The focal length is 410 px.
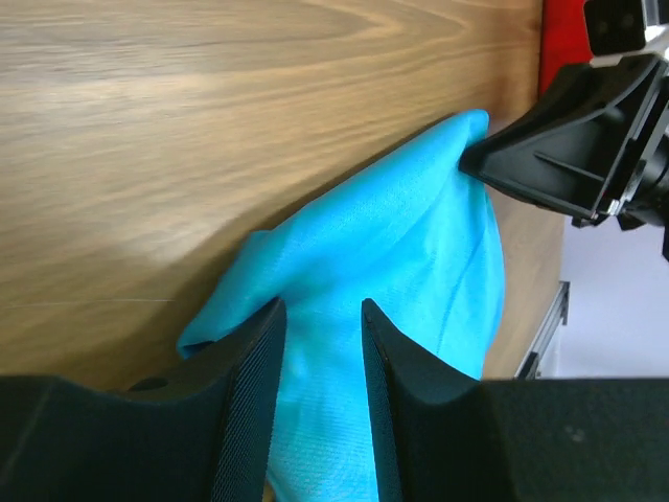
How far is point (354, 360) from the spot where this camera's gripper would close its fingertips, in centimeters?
3.3

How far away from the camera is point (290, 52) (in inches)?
5.72

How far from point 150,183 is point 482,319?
210 mm

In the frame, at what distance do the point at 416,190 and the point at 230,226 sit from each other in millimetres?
100

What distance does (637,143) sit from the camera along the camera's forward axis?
250 mm

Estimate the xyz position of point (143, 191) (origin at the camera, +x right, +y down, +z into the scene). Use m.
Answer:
(-0.053, -0.017, 0.111)

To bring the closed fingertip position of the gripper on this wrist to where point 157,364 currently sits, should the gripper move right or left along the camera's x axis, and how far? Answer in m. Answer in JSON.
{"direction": "left", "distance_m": 0.047}

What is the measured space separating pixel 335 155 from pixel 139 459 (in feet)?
0.471

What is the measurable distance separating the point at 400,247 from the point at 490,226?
0.110 m

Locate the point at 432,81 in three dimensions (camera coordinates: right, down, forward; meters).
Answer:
(0.054, -0.100, 0.233)

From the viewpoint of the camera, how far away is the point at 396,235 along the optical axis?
193 millimetres

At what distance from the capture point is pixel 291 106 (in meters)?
0.149

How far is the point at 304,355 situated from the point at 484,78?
25.0 centimetres

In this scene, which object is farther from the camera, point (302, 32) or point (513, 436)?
point (302, 32)

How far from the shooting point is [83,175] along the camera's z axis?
0.099m

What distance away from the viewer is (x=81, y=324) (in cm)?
10.3

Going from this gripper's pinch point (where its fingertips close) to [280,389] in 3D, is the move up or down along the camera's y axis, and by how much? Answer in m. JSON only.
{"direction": "down", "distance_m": 0.028}

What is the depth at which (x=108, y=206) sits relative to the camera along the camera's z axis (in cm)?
10.4

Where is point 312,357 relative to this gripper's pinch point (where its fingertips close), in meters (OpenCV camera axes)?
(-0.003, 0.019, 0.005)

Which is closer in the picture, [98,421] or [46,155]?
[98,421]

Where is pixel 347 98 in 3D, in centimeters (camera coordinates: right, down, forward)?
(0.4, -6.7, 17.5)

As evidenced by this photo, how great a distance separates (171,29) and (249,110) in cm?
3.2

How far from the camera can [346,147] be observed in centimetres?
17.9

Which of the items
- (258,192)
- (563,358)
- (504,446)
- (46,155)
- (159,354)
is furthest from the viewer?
(563,358)

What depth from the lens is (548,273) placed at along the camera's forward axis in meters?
0.614

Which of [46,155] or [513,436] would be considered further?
[46,155]

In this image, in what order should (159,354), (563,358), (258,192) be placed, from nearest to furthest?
(159,354) < (258,192) < (563,358)
